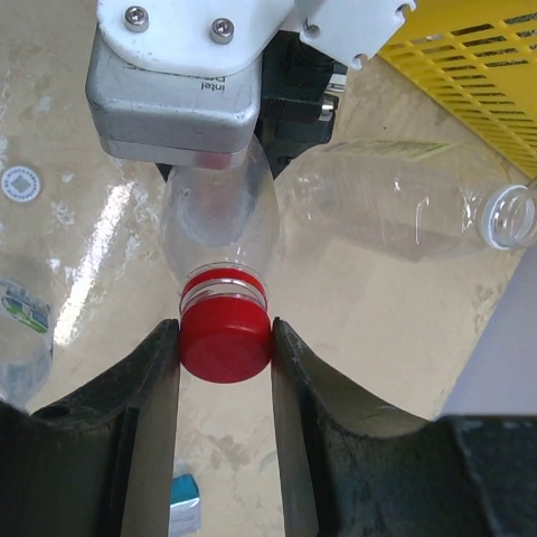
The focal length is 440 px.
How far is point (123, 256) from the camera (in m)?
0.413
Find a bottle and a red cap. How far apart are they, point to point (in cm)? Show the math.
Bottle: at (219, 213), depth ≈ 16.8 cm
Red cap: at (225, 336), depth ≈ 13.4 cm
Gap in the image plane ≈ 4.2 cm
Depth gap = 16.8 - 13.4 = 3.4 cm
Distance = √(gap in the image plane² + depth gap²) = √(4.2² + 3.4²) = 5.4 cm
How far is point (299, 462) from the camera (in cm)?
8.5
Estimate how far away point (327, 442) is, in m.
0.062
